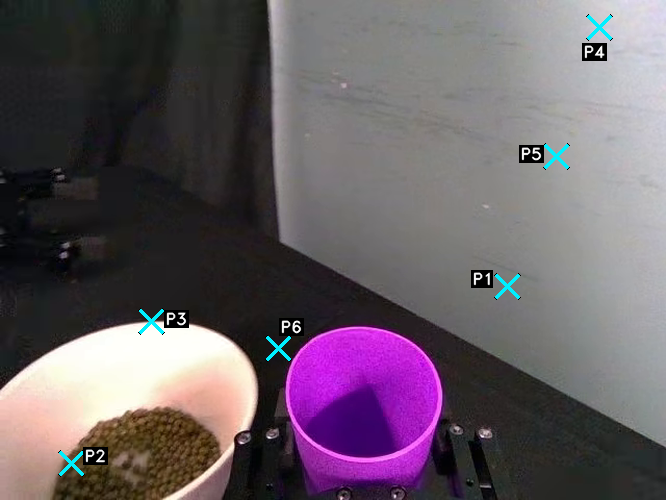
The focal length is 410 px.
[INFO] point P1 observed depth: 670 mm.
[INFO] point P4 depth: 498 mm.
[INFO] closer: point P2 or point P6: Point P2.
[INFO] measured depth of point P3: 404 mm.
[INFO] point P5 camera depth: 568 mm.
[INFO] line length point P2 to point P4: 677 mm.
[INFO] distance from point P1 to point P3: 537 mm.
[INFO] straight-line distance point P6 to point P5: 465 mm.
